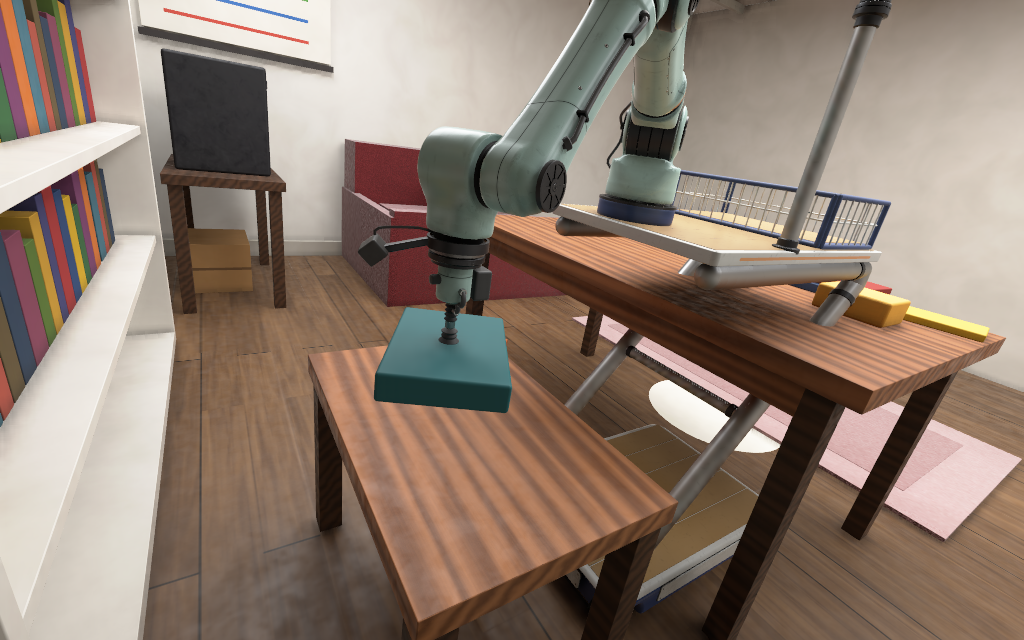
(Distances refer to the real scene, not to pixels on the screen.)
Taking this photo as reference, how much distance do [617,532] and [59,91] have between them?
1847mm

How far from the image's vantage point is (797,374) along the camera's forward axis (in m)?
0.888

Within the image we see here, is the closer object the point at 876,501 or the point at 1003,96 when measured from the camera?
the point at 876,501

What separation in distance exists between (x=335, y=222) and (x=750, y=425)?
3600mm

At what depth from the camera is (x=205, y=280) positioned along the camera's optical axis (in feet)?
8.886

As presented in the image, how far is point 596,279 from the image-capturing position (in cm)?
134.1

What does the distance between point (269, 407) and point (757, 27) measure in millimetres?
5344

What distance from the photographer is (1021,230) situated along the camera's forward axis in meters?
3.078

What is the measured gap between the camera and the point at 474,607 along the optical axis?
1.984 feet

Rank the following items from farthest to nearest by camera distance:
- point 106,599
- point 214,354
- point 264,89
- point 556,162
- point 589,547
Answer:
point 264,89
point 214,354
point 106,599
point 589,547
point 556,162

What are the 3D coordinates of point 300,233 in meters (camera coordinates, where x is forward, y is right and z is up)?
(3.718, -1.743, 0.713)

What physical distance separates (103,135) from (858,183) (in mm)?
4872

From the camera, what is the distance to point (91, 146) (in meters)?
1.029

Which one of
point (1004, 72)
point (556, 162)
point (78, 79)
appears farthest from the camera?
point (1004, 72)

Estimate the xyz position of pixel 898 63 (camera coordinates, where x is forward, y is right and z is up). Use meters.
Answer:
(3.549, 3.040, 2.018)

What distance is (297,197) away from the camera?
11.834 ft

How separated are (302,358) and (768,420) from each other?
227.9 cm

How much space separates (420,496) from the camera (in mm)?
745

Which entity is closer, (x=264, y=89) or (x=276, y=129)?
(x=264, y=89)

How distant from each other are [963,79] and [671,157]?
397.2 cm

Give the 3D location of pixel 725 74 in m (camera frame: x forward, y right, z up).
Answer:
(4.725, 2.236, 2.571)

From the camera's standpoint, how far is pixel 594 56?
0.448 meters

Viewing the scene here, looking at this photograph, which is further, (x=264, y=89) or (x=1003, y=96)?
(x=1003, y=96)
